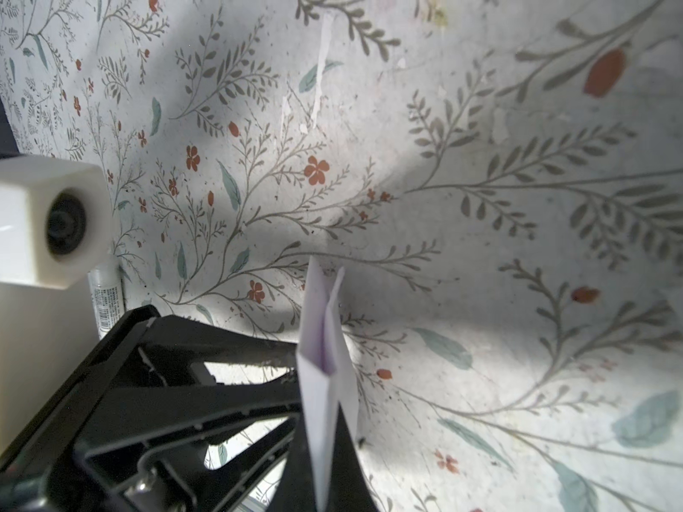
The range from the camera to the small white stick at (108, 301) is 30 cm.
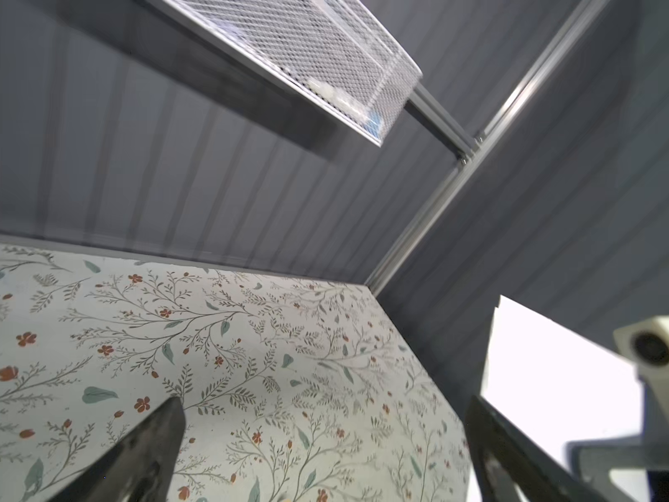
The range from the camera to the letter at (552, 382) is 17 cm.
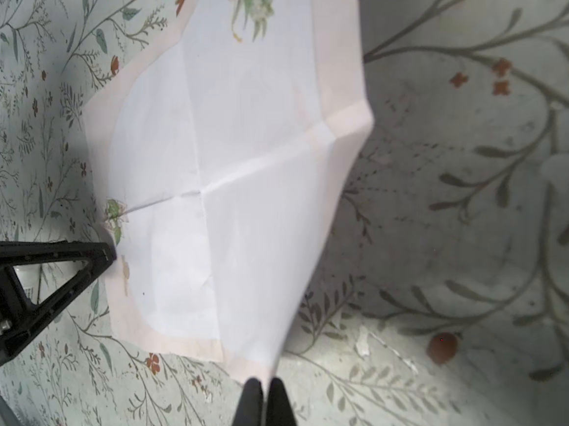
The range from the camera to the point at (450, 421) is 10 cm.
